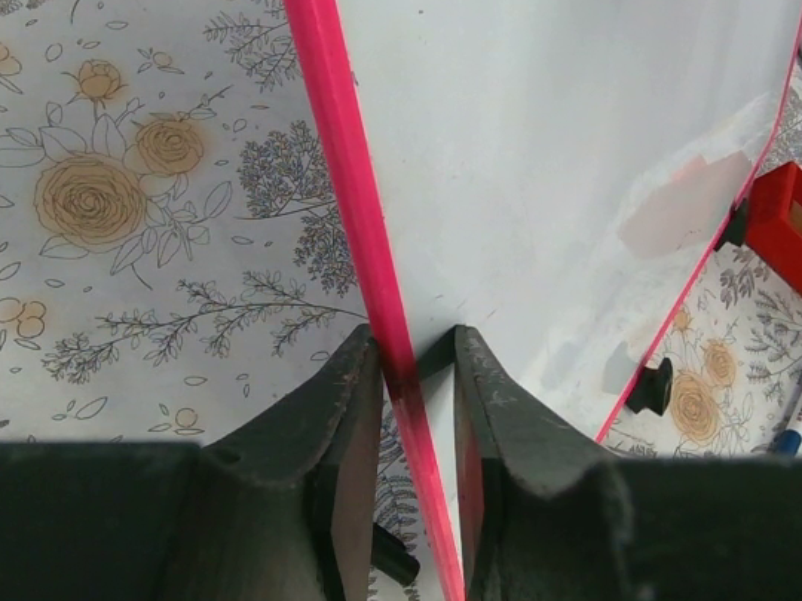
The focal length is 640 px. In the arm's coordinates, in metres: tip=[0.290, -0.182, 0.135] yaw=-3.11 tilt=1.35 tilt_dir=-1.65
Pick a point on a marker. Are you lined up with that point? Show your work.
Marker: pixel (786, 438)
Where the gripper would land if lowered straight down: (415, 341)
Error right in the image ~ 0.314 m
Error up in the image ~ 0.024 m (measured in the arm's xy plane; from this camera angle, the point appears below the landing spot)
Image right, in the arm's axes = (cos(yaw), sin(yaw)) = (cos(-3.11), sin(-3.11)) = (-1.000, -0.032)
Image up, in the arm's axes = (-sin(yaw), cos(yaw)) = (0.032, -1.000)
Move = error right * image right + error up * image up = 0.314 * (-1.000, -0.032) + 0.024 * (0.032, -1.000) = (-0.313, -0.034) m
Goal = tip + move = (0.290, -0.182) + (-0.313, -0.034) = (-0.023, -0.216) m
Length of the move = sqrt((-0.313)**2 + (-0.034)**2) = 0.315 m
Lined up (within 0.02 m)? 0.315 >= 0.02, so no
